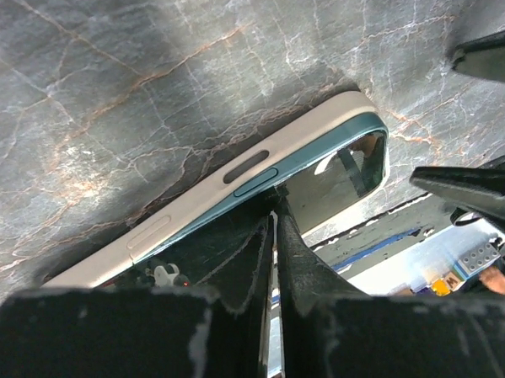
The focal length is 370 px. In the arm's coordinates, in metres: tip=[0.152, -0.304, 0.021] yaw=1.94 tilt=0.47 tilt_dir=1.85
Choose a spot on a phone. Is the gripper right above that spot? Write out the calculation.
Phone: at (321, 158)
Going straight down, the gripper lands at: (256, 192)
Offset right in the image ≈ 0.017 m
Offset up in the image ≈ 0.034 m
Image right, in the arm's axes = (cos(yaw), sin(yaw)) = (cos(1.94), sin(1.94)) = (-0.361, 0.933)
Image up, in the arm's axes = (-sin(yaw), cos(yaw)) = (-0.933, -0.361)
Move = offset right × image right + offset up × image up = 0.017 × (-0.361, 0.933) + 0.034 × (-0.933, -0.361) = (-0.038, 0.004) m
Target = tip + move = (0.152, -0.304) + (-0.038, 0.004) = (0.114, -0.300) m
Length of the move = √((-0.038)² + 0.004²) = 0.038 m
Lined up (within 0.02 m)? 0.038 ≥ 0.02, so no
